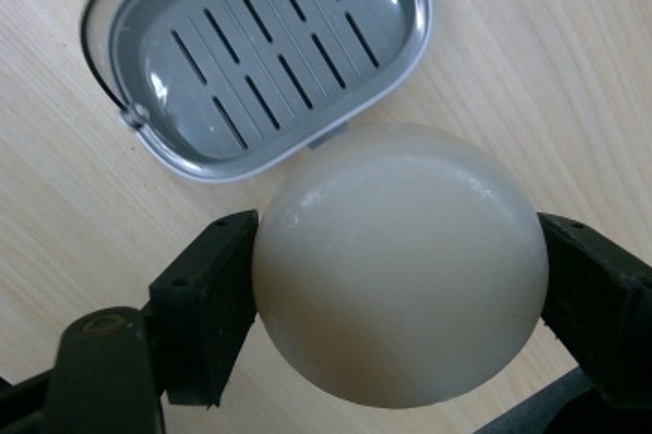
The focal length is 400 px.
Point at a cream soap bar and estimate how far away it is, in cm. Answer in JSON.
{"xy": [401, 263], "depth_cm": 7.9}
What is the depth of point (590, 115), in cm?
23.1
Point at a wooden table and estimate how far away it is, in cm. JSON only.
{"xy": [615, 111], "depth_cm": 23.2}
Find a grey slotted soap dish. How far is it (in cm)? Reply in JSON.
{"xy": [265, 72], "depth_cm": 18.3}
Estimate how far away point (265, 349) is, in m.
0.25
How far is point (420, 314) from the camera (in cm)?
8.1
